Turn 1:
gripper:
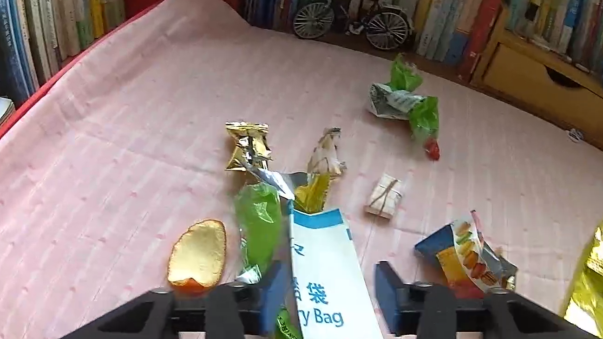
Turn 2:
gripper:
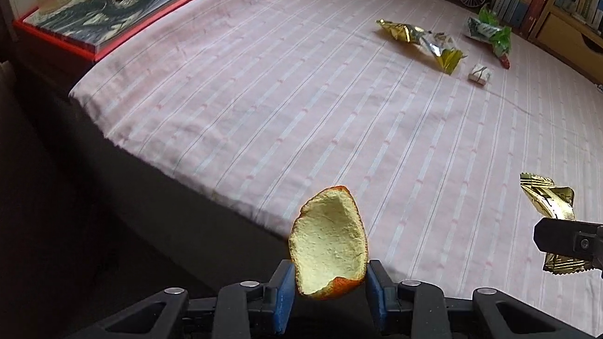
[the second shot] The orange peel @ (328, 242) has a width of 1.5 inches.
